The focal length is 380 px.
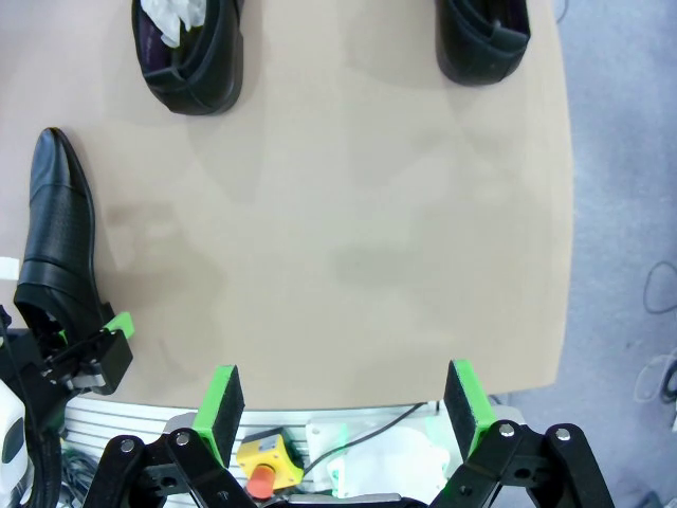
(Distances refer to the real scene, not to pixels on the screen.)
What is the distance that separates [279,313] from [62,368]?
20.2cm

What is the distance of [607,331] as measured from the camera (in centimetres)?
127.6

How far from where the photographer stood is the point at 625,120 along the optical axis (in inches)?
43.04

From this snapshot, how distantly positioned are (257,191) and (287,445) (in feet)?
1.283

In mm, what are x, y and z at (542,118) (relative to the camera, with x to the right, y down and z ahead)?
(191, -134, 307)

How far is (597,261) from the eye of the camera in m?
1.217

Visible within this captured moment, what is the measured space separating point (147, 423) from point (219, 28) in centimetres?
60.4

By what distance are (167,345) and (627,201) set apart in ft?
5.055

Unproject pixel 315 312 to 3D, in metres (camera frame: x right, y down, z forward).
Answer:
(-0.020, 0.047, 0.358)

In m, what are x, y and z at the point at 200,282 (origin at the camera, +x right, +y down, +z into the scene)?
(-0.132, 0.019, 0.356)

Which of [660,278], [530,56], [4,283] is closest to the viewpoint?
[530,56]

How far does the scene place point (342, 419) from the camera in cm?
52.6

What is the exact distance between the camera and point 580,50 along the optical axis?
1.051 metres

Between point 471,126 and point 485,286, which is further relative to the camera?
point 485,286

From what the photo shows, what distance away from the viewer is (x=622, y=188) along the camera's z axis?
45.33 inches

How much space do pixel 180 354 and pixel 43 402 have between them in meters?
0.182

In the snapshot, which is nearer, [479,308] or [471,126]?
[471,126]

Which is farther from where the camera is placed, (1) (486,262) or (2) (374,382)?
(2) (374,382)

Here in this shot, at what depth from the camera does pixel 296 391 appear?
0.379 metres

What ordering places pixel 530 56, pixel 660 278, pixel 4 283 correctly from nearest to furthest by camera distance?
pixel 530 56 → pixel 4 283 → pixel 660 278

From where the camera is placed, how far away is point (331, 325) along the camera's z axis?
360 mm

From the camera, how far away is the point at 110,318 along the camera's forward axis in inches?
14.14

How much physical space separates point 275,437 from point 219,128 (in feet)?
1.383
